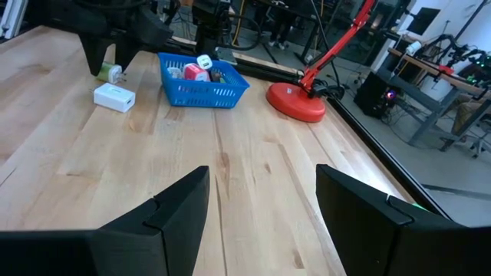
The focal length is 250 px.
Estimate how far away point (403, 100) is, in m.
3.240
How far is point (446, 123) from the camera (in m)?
3.137
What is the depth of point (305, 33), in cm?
460.8
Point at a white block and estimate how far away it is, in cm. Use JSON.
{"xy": [113, 96], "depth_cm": 36.7}
